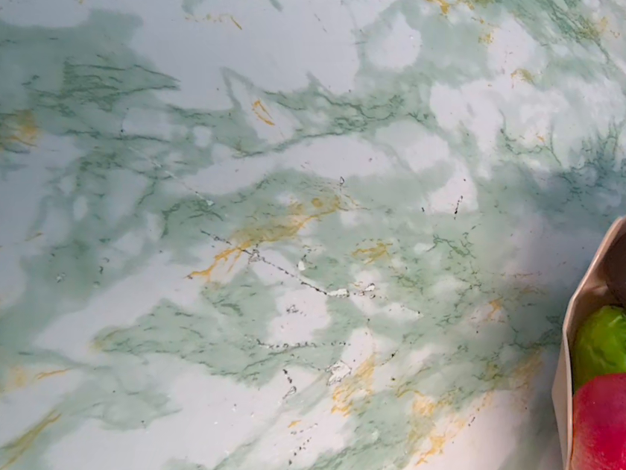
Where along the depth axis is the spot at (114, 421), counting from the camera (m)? 0.218
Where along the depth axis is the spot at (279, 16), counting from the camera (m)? 0.258
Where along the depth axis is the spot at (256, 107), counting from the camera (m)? 0.249
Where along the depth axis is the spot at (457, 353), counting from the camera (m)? 0.278
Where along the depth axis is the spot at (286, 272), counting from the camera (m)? 0.247
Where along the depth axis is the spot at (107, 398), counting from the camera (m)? 0.218
